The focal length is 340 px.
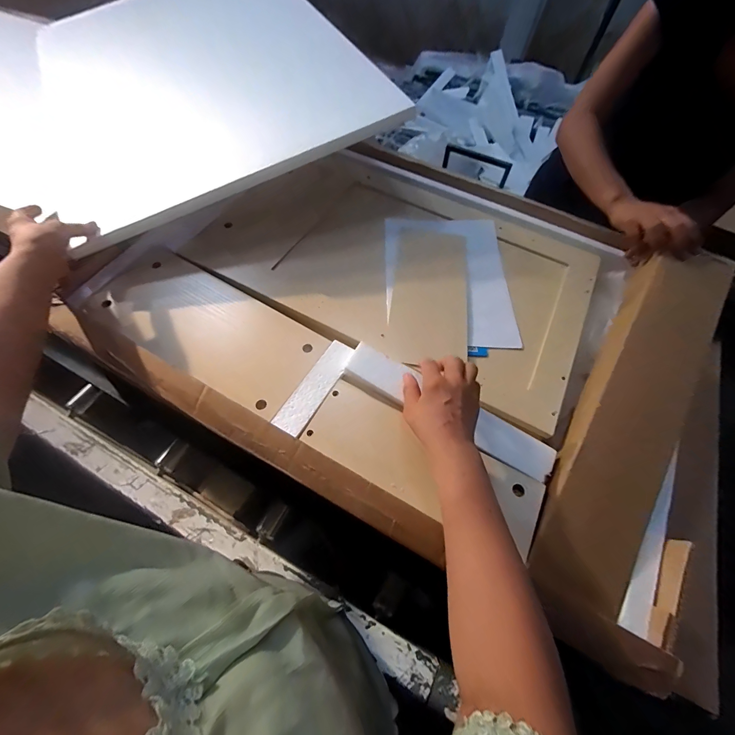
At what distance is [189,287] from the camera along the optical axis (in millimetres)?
541

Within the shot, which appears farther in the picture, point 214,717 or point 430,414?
point 430,414

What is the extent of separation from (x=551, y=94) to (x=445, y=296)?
2.018 meters

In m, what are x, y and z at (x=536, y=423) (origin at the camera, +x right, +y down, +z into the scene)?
(0.230, 0.077, 0.460)

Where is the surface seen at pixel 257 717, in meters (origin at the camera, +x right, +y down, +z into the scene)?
(-0.060, 0.190, 0.185)

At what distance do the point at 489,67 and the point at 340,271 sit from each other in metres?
2.114

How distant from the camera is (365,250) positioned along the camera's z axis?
599 mm

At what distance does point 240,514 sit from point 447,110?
230.9 centimetres

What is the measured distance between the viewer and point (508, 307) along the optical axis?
0.568 meters

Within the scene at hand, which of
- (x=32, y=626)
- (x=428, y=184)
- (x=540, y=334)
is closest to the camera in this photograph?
(x=32, y=626)

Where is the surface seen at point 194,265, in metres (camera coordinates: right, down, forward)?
(-0.287, -0.169, 0.563)

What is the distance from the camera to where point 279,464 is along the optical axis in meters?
0.399

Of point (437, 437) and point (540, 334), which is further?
point (540, 334)

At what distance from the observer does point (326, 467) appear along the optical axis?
0.386m

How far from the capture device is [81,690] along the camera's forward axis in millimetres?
172

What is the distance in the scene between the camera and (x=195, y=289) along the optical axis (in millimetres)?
538

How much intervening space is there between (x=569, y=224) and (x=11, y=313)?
868mm

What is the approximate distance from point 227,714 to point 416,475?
27.3cm

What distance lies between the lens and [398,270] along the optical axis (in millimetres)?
586

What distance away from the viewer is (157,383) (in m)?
0.434

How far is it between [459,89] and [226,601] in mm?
2469

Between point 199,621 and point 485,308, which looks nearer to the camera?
point 199,621

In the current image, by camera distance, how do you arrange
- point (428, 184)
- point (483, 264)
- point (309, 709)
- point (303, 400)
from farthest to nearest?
1. point (428, 184)
2. point (483, 264)
3. point (303, 400)
4. point (309, 709)
